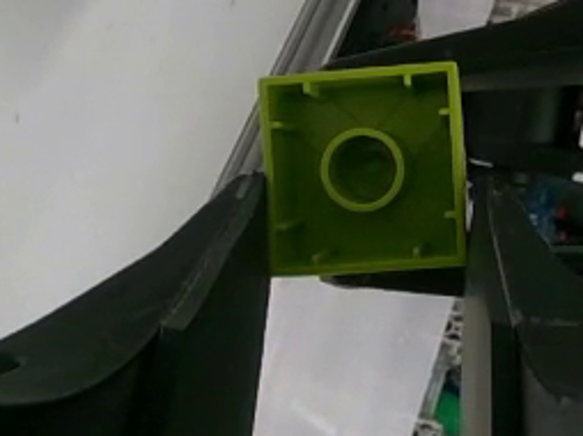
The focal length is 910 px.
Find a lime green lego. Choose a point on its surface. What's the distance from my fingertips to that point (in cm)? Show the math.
Where the fingertips would meet: pixel (346, 203), depth ≈ 14.9 cm
Lime green lego: pixel (366, 145), depth ≈ 14.6 cm
Forward = object depth - fingertip depth = 14.6 - 14.9 = -0.3 cm
Right of the fingertips ≈ 0.3 cm
Down from the fingertips ≈ -1.0 cm
Total distance = √(forward² + right² + down²) = √((-0.3)² + 0.3² + (-1.0)²) = 1.1 cm
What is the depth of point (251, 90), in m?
0.454
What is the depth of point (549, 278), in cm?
10.0
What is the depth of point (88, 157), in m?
0.337
